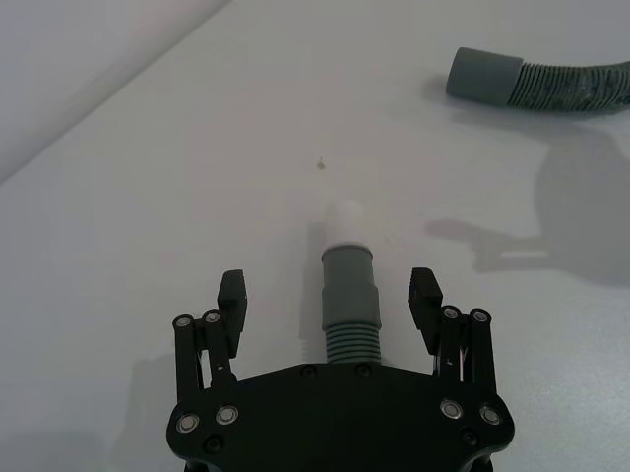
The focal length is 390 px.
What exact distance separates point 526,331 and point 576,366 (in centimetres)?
2.4

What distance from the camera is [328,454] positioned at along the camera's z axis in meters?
0.084

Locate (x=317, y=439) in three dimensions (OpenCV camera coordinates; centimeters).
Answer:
(0.1, 4.6, 8.8)

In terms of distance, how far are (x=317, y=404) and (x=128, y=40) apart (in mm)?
305

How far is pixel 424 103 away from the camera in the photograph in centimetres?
25.8

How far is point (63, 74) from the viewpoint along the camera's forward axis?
264mm

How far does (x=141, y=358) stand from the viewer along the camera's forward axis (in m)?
0.187

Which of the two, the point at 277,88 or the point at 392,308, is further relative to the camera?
the point at 277,88

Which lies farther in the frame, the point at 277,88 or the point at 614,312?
the point at 277,88

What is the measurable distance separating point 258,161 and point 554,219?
0.174 m

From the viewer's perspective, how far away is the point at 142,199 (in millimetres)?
235

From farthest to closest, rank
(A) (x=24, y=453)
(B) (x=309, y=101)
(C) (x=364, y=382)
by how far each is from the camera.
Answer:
(B) (x=309, y=101)
(A) (x=24, y=453)
(C) (x=364, y=382)

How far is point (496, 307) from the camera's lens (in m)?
0.189

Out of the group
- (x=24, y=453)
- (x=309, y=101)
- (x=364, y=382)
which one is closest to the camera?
(x=364, y=382)

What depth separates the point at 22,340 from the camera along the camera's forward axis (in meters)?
0.193

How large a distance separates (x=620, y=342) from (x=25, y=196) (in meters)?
0.337

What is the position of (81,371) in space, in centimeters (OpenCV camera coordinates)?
(-11.2, 6.5, 18.5)

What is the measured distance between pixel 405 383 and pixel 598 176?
200mm

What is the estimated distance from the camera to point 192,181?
0.239 metres

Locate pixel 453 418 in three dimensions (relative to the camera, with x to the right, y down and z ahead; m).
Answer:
(0.034, 0.044, 0.093)

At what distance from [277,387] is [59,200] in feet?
0.687

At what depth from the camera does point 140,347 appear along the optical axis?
0.622 ft

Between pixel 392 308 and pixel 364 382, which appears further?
pixel 392 308
